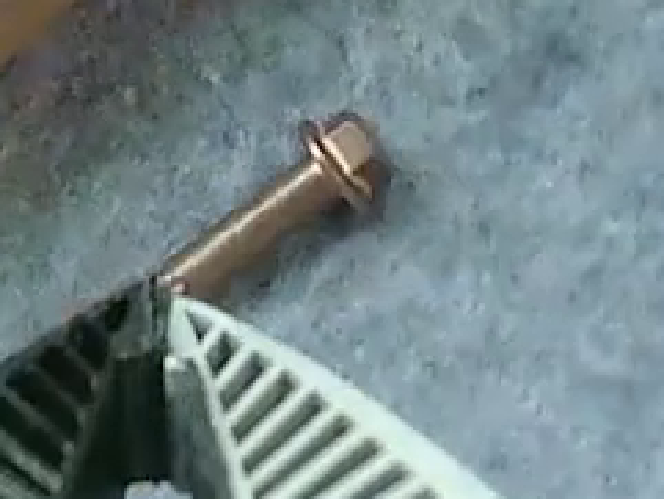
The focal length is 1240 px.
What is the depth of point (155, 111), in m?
0.241
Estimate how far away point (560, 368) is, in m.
0.218
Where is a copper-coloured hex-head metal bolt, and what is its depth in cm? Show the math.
Location: (343, 169)
Opposite edges: (169, 260), (378, 144)
Size in pixels = √((378 - 169)² + (260 - 144)²) = 239 px
True size ≈ 4.5 cm
Depth = focal length × true size / size in pixels = 1240 × 4.5 / 239 = 23.3 cm
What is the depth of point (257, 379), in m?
0.115
